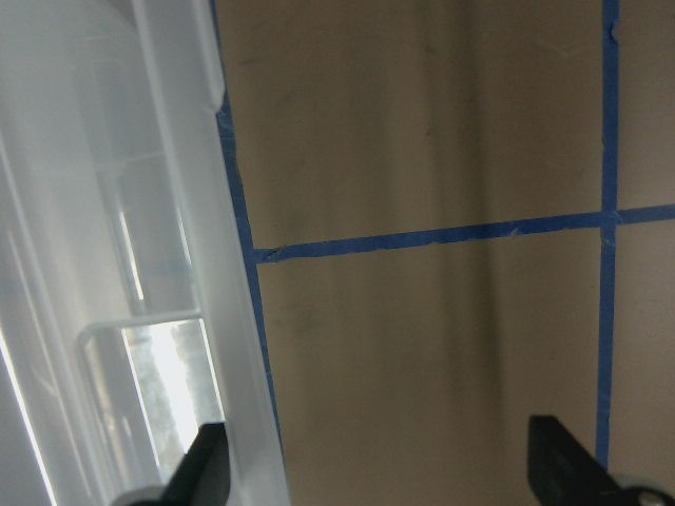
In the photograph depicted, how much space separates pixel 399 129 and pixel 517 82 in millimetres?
77

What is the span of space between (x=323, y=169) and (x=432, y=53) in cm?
9.6

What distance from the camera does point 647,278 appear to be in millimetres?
331

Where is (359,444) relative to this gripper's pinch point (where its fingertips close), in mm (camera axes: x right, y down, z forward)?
(2, 82, 198)

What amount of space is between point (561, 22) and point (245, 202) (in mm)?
221

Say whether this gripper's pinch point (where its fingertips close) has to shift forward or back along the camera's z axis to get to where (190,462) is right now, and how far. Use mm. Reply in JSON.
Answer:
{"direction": "back", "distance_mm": 40}

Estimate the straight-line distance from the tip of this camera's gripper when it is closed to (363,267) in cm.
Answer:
17.2

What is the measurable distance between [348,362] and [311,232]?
0.313ft

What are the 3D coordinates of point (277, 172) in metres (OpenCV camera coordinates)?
(-0.039, -0.051, 0.310)

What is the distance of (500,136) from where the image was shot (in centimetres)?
30.7

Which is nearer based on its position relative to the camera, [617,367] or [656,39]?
[656,39]

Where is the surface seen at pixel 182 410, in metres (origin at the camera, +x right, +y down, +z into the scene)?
(-0.105, 0.105, 0.328)

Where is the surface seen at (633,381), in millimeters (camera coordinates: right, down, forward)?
(210, 92, 349)

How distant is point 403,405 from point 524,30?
25.8 centimetres

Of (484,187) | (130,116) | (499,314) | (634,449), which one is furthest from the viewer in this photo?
(634,449)

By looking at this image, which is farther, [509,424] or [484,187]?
[509,424]

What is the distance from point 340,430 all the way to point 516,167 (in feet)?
0.72

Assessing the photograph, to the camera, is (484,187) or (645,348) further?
(645,348)

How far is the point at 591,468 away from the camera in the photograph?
11.3 cm

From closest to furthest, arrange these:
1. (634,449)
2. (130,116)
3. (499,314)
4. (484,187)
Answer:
(130,116) < (484,187) < (499,314) < (634,449)

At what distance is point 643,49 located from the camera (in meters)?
0.30

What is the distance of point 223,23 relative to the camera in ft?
0.95

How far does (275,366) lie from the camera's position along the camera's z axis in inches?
13.45

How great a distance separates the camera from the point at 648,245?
1.067ft

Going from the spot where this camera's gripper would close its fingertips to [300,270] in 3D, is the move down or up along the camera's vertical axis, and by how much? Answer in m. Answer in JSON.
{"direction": "up", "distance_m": 0.046}

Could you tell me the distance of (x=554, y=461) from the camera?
12.7 centimetres

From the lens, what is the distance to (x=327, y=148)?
0.31 metres
